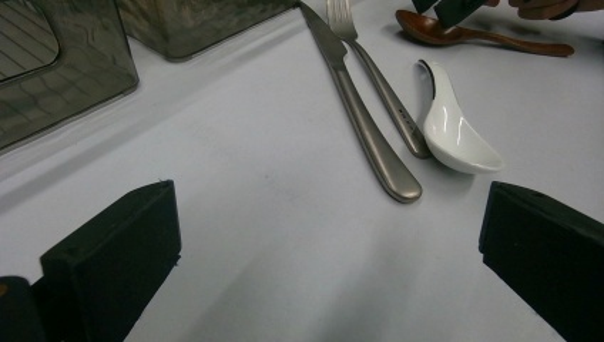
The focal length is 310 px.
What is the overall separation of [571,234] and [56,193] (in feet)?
0.59

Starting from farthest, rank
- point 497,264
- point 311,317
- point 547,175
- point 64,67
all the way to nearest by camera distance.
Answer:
point 547,175
point 64,67
point 311,317
point 497,264

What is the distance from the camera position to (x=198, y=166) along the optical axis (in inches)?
6.16

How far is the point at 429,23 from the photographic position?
0.26 meters

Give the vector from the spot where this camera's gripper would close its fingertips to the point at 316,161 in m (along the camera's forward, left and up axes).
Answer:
(0.056, 0.002, 0.013)

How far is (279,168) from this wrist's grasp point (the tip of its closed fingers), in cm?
5.4

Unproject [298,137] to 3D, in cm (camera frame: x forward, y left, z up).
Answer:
(17.9, 0.2, 1.9)

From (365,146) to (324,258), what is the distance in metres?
0.07

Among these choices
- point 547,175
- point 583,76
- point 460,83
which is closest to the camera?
point 547,175

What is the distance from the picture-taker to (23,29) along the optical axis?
7.81 inches

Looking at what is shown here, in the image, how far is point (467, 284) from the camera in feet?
0.45

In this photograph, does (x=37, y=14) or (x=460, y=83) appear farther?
(x=460, y=83)

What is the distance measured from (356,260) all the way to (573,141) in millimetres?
193

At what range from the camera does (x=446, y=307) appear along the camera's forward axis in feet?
0.42

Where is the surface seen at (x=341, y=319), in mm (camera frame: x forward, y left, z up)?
(120, -15, -58)

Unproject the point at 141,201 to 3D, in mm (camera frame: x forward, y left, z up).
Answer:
(69, 36, -7)

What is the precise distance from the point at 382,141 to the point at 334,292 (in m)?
0.09

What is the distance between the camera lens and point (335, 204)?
0.15 m

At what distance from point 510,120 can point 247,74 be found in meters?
0.19

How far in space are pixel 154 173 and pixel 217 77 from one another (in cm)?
8.4

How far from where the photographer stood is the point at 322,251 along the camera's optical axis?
13.6 cm

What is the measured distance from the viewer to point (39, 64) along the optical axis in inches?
5.45

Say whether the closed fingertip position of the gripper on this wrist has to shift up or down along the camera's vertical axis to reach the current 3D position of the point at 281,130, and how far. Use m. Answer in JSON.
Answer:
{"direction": "up", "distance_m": 0.031}

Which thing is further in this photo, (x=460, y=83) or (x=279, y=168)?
(x=460, y=83)

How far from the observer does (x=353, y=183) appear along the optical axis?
0.16 metres

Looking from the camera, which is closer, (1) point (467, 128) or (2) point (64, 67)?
(2) point (64, 67)

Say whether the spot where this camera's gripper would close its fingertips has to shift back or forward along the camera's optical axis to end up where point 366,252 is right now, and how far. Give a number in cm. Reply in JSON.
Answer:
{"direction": "forward", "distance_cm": 2.6}
